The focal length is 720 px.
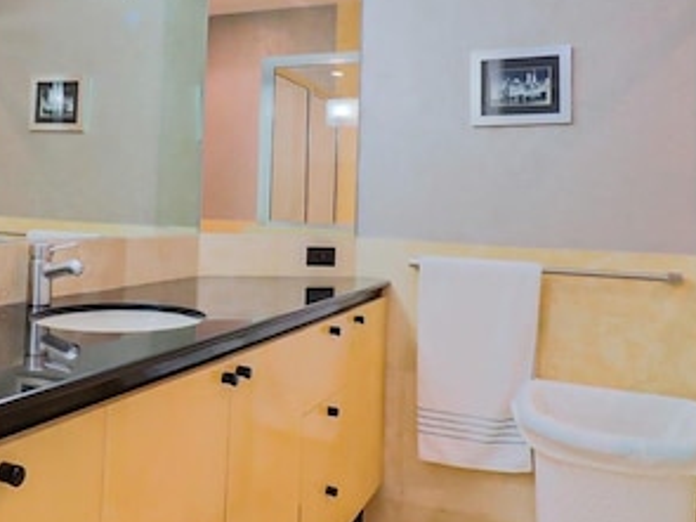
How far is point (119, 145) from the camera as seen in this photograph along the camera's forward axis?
6.61 ft

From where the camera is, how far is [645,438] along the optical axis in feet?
7.61

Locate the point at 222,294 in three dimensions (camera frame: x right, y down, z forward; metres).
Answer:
(-0.34, 0.09, 1.94)

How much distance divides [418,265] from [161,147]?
918 millimetres

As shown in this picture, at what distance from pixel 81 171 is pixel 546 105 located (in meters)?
1.45

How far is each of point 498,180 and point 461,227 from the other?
19 centimetres

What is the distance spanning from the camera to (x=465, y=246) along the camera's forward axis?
2496mm

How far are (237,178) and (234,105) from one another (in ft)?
0.83

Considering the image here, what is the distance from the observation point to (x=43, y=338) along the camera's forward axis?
1192mm

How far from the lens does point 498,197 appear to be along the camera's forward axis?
2.46 meters

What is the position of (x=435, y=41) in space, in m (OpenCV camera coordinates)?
(0.28, -0.74, 2.48)

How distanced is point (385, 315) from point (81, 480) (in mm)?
1620

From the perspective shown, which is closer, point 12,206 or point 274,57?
point 12,206

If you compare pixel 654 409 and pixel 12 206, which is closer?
pixel 12 206

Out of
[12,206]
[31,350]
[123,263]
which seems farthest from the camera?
[123,263]

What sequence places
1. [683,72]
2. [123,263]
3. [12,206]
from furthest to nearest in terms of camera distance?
[683,72]
[123,263]
[12,206]

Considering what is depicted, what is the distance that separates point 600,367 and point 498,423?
344mm

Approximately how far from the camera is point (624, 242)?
2395mm

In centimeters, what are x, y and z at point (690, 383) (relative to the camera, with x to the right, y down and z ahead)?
(94, 33, 237)

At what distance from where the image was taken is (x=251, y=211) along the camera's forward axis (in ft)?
8.10

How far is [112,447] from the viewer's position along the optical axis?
106cm

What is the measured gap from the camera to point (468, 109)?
97.0 inches

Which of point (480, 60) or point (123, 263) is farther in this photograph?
point (480, 60)
